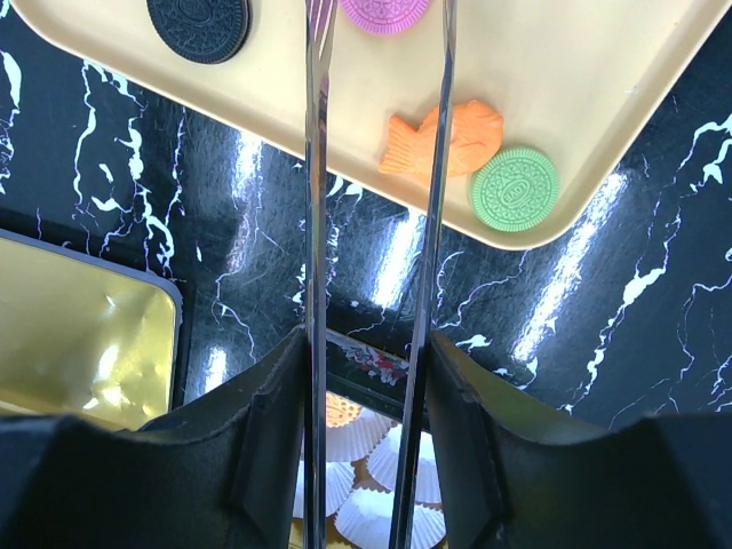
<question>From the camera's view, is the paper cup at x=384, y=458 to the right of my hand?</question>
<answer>yes</answer>
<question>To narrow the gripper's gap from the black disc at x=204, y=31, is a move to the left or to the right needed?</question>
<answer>left</answer>
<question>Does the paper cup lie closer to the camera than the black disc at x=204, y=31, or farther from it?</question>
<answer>farther</answer>
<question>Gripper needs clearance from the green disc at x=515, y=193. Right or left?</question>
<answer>left</answer>
